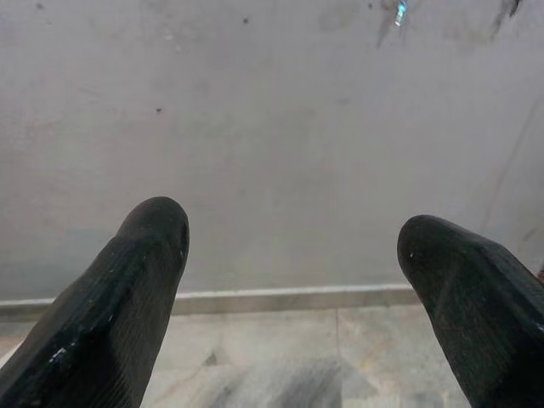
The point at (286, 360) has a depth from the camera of one hundred centimetres.
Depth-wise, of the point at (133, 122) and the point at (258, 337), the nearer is the point at (133, 122).
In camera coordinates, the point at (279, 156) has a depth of eighty-six centimetres.
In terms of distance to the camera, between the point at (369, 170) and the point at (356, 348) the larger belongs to the point at (356, 348).
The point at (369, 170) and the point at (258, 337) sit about sixty centimetres from each other.
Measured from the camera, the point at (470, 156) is ninety-one centimetres away.
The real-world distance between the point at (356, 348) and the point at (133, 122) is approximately eighty-nine centimetres.
